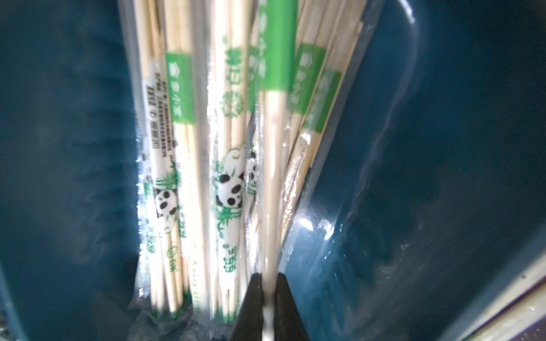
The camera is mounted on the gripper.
[INFO] the green label seen at <179, 62> depth (from camera) (cm): 7.9
[INFO] the green label seen at <179, 62>_width (cm): 1.1
